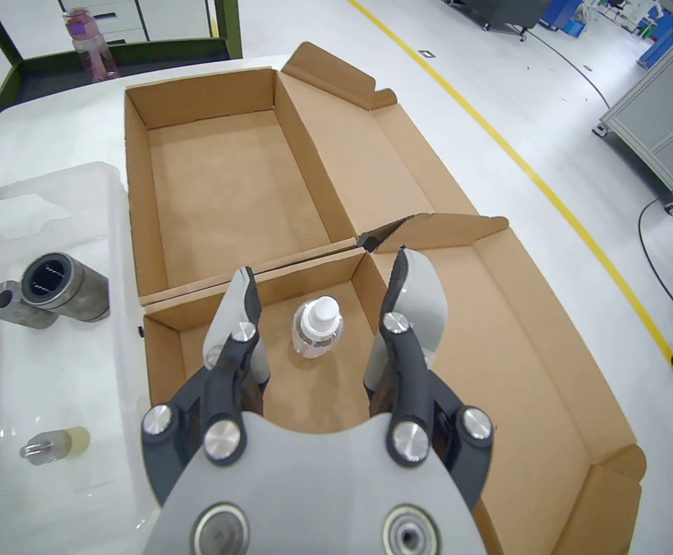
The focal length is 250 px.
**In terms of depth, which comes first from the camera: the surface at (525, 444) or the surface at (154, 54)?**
The surface at (525, 444)

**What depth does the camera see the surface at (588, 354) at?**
0.29 m

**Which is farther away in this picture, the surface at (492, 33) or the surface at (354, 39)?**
The surface at (492, 33)

